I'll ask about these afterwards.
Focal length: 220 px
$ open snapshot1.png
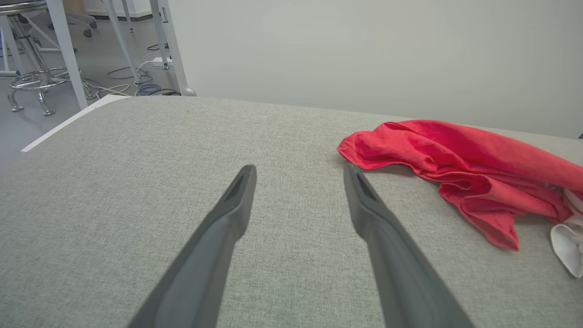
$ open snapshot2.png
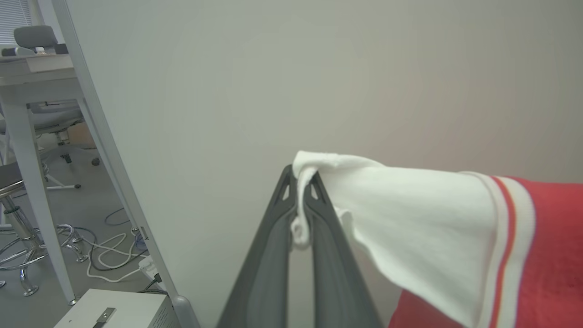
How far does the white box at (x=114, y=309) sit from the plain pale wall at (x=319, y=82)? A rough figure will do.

30in.

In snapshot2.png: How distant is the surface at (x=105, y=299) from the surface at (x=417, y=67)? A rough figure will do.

36in.

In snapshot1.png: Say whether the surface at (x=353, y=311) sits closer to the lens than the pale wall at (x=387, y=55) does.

Yes.

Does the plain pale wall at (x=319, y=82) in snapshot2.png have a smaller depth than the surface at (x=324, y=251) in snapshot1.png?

No.

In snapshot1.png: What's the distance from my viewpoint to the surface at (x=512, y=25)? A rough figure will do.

17in.

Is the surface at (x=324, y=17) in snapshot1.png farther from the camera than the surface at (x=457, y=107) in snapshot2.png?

Yes.

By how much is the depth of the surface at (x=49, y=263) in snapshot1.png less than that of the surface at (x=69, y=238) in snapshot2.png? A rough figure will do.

33in.

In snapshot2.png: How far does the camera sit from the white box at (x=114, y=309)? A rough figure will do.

22in.

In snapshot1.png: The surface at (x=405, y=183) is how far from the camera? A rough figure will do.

10in.

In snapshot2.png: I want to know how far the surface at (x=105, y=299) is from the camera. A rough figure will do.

23in.

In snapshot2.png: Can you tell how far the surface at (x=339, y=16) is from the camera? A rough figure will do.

9in.

